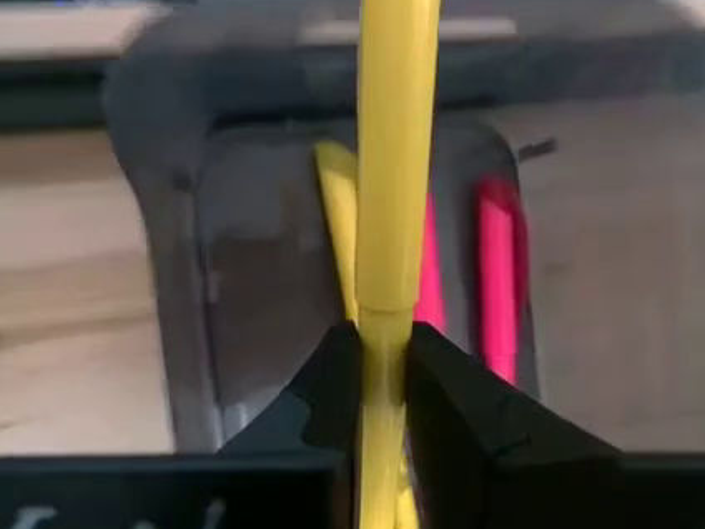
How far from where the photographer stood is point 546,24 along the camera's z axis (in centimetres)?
17.2

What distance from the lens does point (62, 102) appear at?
0.159 metres

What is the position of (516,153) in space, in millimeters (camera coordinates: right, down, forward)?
(59, -40, 195)

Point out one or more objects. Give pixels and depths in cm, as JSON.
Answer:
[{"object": "yellow marker", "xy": [394, 152], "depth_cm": 7.7}]

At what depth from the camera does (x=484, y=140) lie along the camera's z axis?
0.644ft

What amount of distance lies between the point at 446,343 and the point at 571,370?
12.1 centimetres

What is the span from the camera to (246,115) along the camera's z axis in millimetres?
177

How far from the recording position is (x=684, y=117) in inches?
7.96

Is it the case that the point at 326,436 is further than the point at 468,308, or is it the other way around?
the point at 468,308

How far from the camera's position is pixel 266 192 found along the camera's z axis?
0.604ft

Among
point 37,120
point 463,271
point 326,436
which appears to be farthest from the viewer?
point 463,271

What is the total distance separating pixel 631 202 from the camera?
0.198m

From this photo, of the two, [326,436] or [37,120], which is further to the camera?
[37,120]

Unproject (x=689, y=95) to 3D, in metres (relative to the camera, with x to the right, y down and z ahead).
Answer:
(0.126, -0.063, 0.202)

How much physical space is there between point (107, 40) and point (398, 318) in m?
0.135

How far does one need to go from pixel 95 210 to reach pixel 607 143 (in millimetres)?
179

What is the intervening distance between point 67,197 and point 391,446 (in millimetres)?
136

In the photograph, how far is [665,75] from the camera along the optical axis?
200 mm
